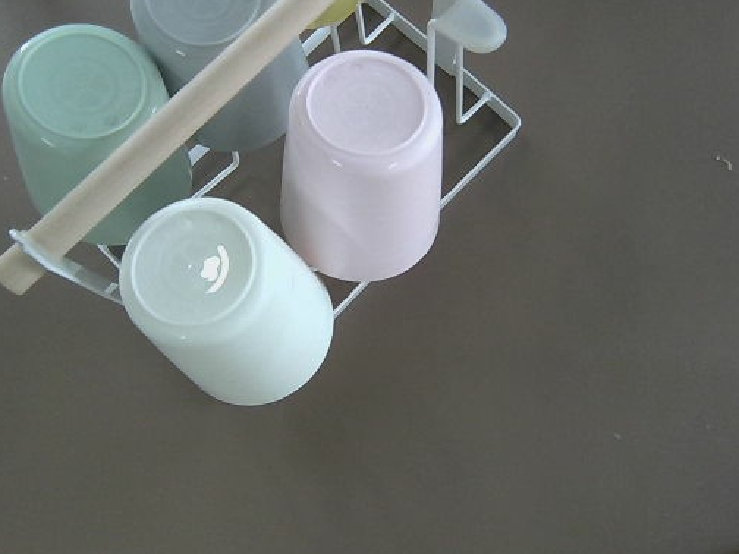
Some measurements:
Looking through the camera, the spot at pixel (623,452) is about 0.376 metres away.
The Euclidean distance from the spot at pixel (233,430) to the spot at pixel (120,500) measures 0.071 metres.
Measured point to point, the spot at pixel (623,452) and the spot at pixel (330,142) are 0.249 metres apart.
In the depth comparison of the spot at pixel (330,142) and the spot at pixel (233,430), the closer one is the spot at pixel (330,142).
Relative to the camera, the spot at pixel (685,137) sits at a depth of 0.408 metres.
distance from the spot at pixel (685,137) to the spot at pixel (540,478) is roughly 0.219 metres
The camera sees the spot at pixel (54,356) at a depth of 0.387 metres.
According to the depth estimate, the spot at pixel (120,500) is 0.372 metres from the camera.
